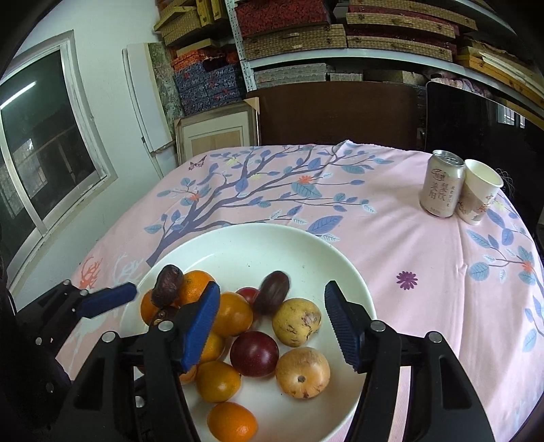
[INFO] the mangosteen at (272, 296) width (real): 22 millimeters
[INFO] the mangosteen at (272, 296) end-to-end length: 41 millimeters
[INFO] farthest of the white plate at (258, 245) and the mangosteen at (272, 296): the white plate
